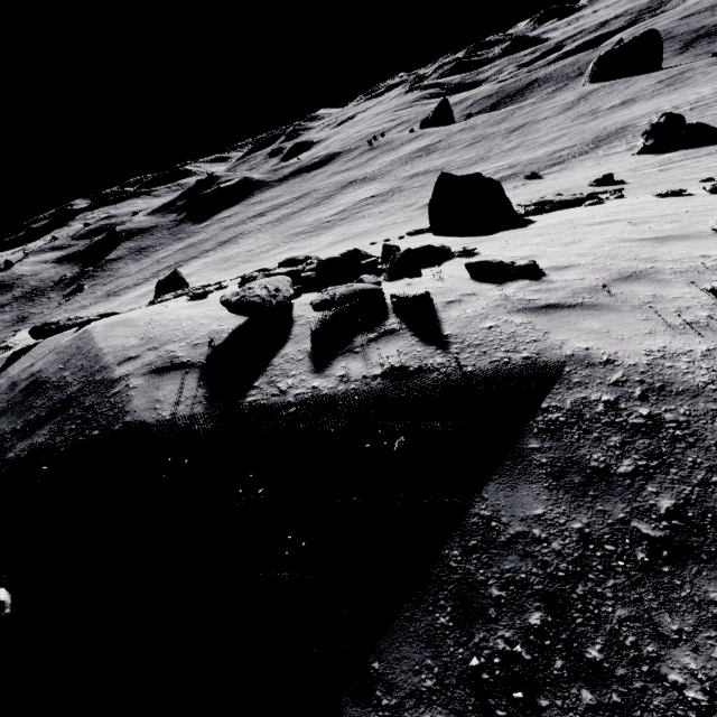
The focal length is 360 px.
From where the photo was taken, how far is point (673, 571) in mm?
2430

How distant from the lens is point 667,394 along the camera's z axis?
330 centimetres

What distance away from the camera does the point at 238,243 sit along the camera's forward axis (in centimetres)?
6431

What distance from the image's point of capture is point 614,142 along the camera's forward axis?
3606 centimetres

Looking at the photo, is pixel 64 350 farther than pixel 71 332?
No

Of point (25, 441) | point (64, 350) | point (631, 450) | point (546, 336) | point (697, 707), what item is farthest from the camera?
point (64, 350)

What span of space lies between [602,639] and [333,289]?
541 centimetres

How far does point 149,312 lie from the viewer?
9.54 meters

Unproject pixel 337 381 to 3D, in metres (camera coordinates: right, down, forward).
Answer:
(-0.26, 0.29, 4.49)

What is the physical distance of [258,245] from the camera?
2117 inches

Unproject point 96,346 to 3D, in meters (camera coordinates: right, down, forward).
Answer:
(-5.64, -0.25, 7.73)

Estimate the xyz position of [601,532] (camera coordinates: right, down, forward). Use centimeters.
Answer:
(184, 132, 272)

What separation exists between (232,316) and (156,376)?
207 cm

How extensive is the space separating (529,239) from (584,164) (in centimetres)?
3309

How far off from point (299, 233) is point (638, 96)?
49.7 metres

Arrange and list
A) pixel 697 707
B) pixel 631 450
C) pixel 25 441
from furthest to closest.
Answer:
pixel 25 441
pixel 631 450
pixel 697 707

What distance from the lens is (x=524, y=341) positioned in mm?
4324

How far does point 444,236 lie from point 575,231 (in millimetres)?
5254

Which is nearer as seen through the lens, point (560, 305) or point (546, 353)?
point (546, 353)

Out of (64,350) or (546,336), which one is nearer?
(546,336)

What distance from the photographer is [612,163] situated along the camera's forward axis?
30.4 metres

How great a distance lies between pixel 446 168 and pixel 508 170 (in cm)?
1548

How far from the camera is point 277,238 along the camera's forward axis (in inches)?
2128
